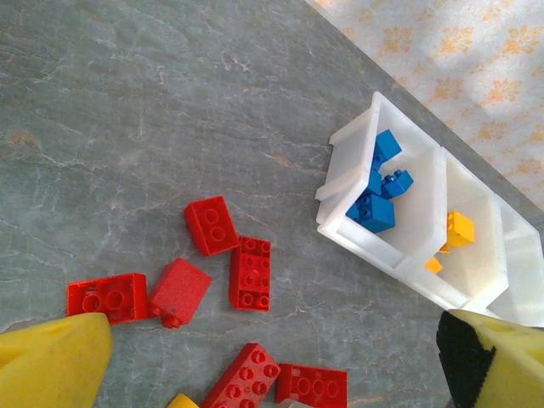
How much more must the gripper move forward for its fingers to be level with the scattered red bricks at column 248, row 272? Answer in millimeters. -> Looks like 167mm.
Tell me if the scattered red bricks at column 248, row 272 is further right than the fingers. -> no
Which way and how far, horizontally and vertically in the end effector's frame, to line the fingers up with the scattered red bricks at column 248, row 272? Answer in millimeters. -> Go 20mm left and 108mm down.
